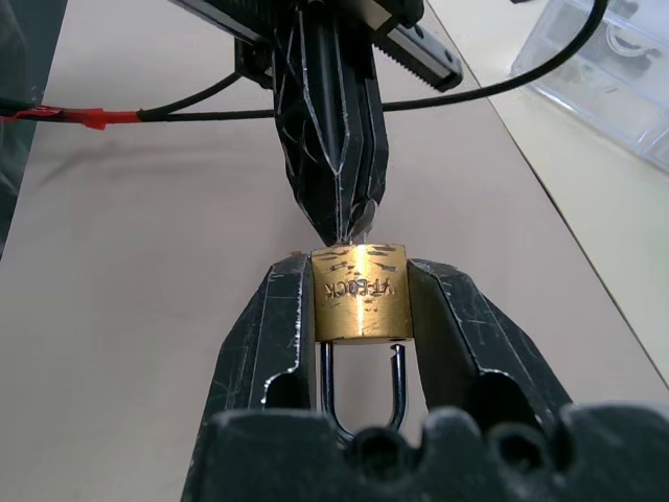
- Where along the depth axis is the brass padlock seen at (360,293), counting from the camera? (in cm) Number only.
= 9.9
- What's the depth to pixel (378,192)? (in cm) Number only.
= 12.5
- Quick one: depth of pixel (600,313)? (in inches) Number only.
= 11.3
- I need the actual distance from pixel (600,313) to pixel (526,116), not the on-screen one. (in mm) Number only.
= 208
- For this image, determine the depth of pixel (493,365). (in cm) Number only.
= 6.3
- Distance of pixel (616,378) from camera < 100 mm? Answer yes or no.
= no
